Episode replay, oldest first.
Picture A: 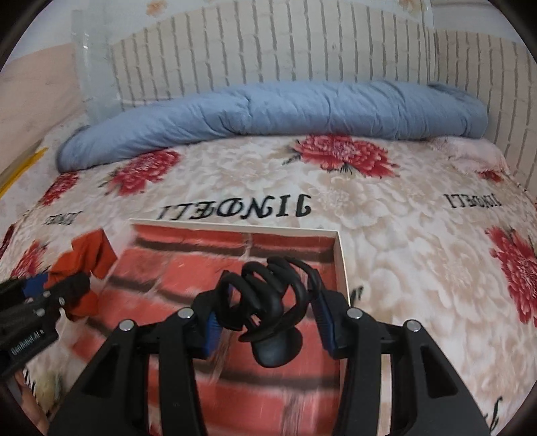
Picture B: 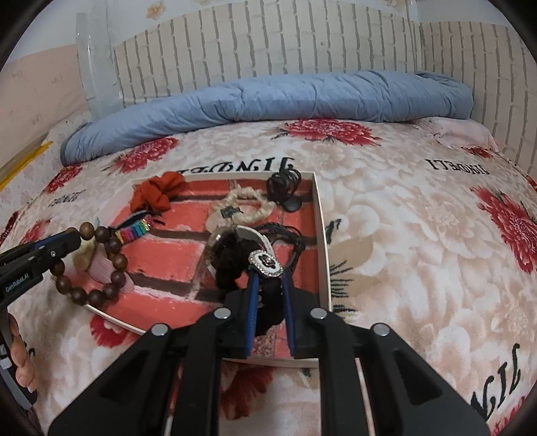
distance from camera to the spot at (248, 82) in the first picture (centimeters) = 84.4
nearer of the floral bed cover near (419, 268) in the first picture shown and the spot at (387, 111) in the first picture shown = floral bed cover near (419, 268) in the first picture shown
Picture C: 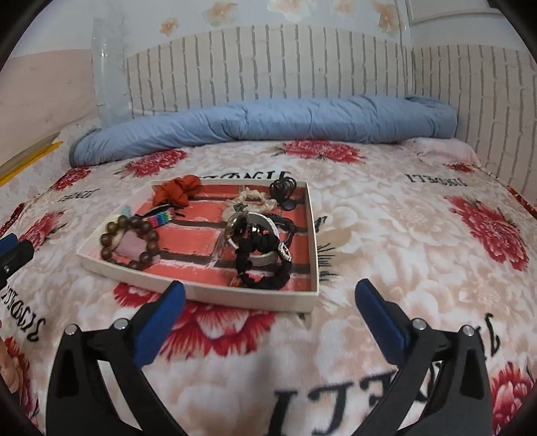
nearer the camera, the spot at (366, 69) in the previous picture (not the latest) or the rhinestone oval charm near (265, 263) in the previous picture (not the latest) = rhinestone oval charm near (265, 263) in the previous picture (not the latest)
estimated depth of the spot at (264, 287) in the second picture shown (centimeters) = 10.8
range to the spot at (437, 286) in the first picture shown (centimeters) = 19.5
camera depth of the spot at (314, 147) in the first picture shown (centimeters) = 52.6
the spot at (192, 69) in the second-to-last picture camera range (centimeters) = 82.9
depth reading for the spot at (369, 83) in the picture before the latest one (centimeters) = 57.2
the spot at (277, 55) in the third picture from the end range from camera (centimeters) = 75.0
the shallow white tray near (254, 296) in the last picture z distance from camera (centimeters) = 17.7
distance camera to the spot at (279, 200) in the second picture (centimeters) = 26.5
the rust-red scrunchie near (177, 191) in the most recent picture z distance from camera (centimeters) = 33.0
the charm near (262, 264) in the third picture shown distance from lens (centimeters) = 23.8
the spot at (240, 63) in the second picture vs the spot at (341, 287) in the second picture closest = spot at (341, 287) in the second picture
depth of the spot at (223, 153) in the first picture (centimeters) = 52.8
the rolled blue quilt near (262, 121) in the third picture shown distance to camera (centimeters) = 70.8
